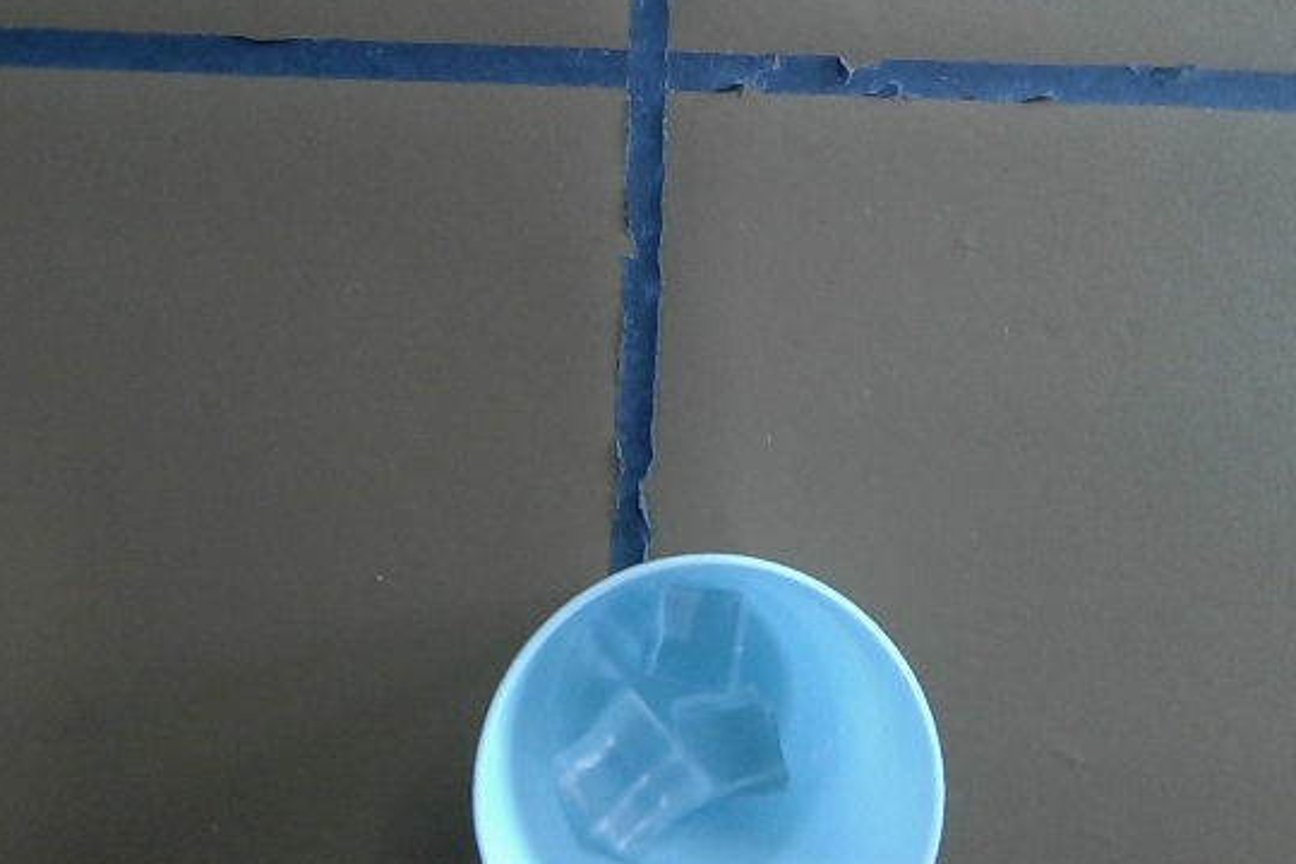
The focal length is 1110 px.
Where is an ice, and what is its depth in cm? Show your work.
Position in the image: (699, 644)
Edge pixels: (658, 631), (743, 647)
Span in pixels = √((743 − 658)² + (647 − 631)²) = 86 px
Physical span ≈ 2.0 cm
Depth = focal length × physical span / span in pixels = 1110 × 2.0 / 86 = 25.8 cm
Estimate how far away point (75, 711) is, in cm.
26.3
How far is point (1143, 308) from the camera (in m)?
0.27
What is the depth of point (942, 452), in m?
0.27
